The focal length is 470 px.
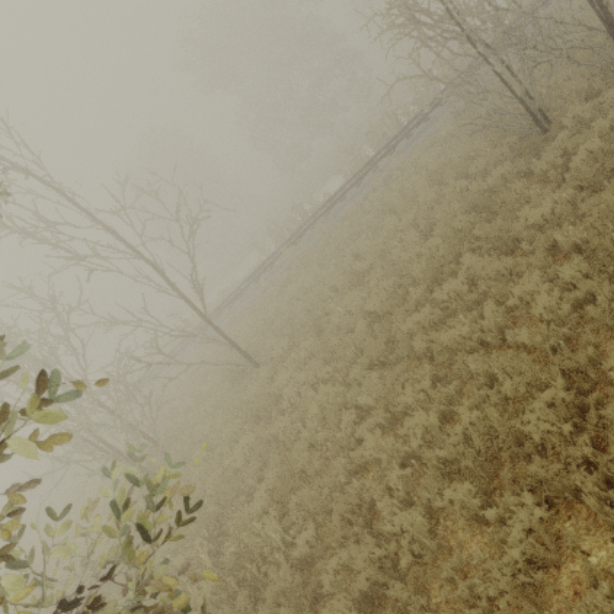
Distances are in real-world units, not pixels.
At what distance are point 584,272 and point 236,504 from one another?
7376mm

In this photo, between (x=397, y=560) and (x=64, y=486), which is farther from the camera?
(x=64, y=486)

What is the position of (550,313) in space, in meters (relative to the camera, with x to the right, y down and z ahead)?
(3.29, 0.05, 6.41)

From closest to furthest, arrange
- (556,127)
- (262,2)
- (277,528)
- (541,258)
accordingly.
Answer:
(541,258), (277,528), (556,127), (262,2)

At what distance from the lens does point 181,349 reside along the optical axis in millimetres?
25569

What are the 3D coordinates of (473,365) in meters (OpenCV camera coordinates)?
(2.39, 0.81, 6.88)

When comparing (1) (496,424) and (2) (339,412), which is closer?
(1) (496,424)

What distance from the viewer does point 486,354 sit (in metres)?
7.42

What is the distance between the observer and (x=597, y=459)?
15.8 feet

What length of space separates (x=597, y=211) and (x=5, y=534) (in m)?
7.77

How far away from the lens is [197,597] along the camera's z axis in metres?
8.03

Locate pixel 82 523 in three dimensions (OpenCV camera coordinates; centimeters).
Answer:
(-814, 768, 1770)

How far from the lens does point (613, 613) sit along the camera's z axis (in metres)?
3.87

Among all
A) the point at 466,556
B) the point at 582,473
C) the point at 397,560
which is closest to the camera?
the point at 582,473

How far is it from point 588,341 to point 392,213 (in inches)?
409

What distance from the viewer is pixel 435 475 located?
5.95 m

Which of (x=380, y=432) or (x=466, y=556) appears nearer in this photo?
(x=466, y=556)

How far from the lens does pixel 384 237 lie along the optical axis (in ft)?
45.4

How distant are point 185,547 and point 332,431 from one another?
3818 millimetres

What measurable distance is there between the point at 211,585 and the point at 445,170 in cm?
1156

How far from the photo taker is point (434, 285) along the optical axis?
31.1 ft
